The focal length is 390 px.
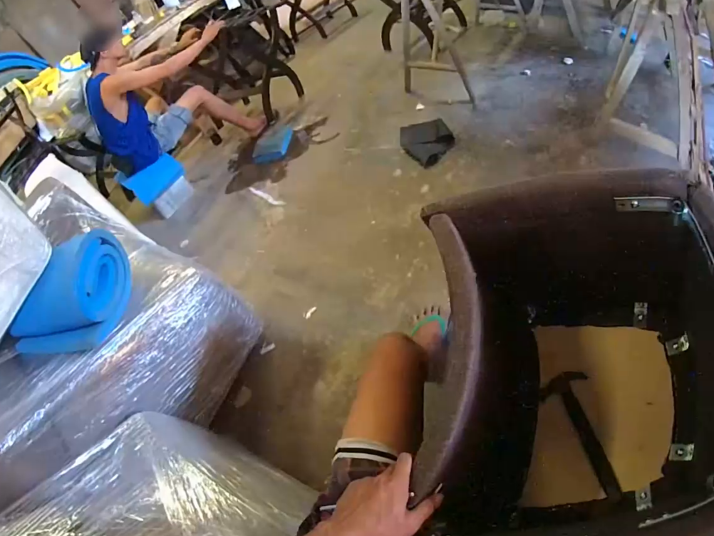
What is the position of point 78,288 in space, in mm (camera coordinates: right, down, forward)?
(-691, 47, 774)

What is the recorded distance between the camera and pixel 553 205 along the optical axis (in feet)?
1.761

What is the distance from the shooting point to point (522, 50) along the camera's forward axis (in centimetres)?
202.2

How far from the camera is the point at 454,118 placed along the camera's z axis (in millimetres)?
1632

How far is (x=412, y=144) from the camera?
1608 millimetres

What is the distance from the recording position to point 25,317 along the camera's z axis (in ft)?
2.404

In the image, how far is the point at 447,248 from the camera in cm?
55.4

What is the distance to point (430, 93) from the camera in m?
1.795

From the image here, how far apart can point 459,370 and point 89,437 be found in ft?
2.904

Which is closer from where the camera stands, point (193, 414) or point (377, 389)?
point (377, 389)

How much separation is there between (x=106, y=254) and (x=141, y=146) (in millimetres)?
992

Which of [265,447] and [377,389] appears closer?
[377,389]

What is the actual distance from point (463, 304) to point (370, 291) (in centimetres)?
78.7

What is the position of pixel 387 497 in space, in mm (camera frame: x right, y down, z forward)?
(36, 252, 370)

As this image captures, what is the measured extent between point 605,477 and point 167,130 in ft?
6.749

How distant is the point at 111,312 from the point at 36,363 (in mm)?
272

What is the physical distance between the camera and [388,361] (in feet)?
2.064

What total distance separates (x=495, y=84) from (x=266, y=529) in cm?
201.1

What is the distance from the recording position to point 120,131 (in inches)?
58.94

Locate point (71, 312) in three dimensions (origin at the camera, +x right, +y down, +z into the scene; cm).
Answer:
(-71.7, 10.7, 77.1)
